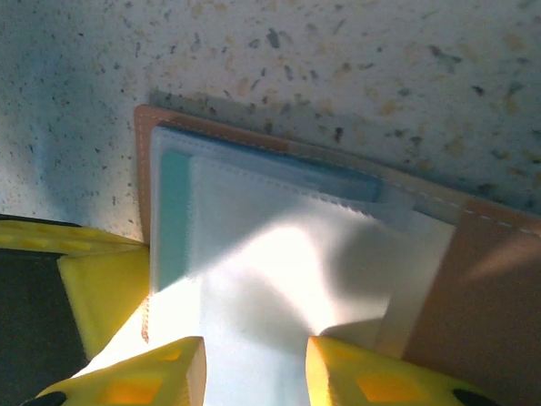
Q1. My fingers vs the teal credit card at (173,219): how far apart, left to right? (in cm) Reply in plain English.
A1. Looks like 3 cm left.

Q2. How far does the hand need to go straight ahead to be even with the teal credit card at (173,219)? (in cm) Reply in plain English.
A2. Close to 4 cm.

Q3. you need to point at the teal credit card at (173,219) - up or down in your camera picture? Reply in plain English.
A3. Needs to go up.

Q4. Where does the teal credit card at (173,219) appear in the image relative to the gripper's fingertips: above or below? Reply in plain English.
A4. In the image, the teal credit card at (173,219) is above the gripper's fingertips.

